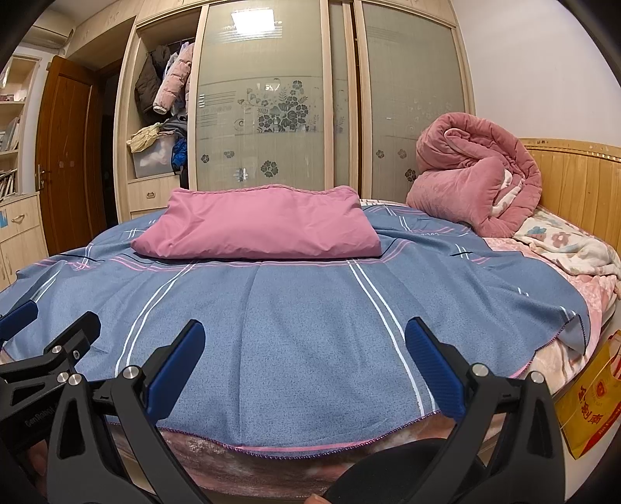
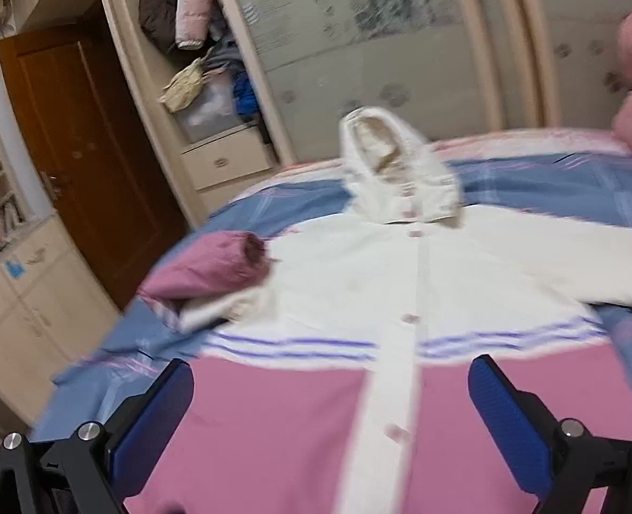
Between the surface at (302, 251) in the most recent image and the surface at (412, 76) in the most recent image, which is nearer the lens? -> The surface at (302, 251) in the most recent image
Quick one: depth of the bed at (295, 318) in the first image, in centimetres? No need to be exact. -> Approximately 28 centimetres
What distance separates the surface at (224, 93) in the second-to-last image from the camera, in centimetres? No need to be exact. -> Approximately 108 centimetres
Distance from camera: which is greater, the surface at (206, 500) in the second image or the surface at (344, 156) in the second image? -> The surface at (344, 156) in the second image
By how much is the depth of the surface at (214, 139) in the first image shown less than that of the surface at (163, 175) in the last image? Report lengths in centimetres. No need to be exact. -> 120 centimetres
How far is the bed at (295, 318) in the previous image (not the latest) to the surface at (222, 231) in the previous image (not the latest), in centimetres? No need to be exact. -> Approximately 27 centimetres
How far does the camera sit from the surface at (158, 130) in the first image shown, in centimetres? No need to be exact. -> Approximately 116 centimetres
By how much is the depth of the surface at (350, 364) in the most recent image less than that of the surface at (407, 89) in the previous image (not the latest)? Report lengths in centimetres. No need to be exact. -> 76 centimetres
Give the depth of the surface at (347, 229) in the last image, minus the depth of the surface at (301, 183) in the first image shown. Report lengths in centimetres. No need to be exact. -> -71 centimetres
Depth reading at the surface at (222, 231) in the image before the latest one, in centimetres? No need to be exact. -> Approximately 46 centimetres
